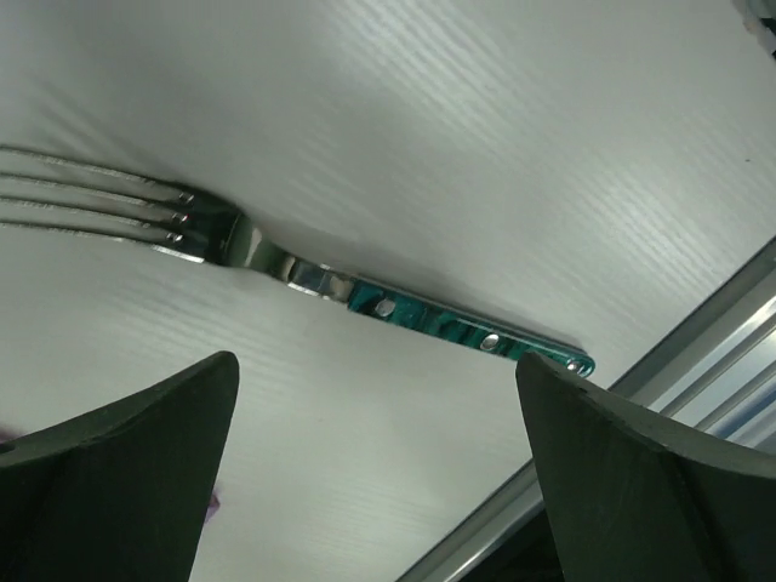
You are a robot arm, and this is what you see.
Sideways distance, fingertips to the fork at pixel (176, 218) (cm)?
Left by 6.0 cm

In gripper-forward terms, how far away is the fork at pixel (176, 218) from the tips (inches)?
1.2 in

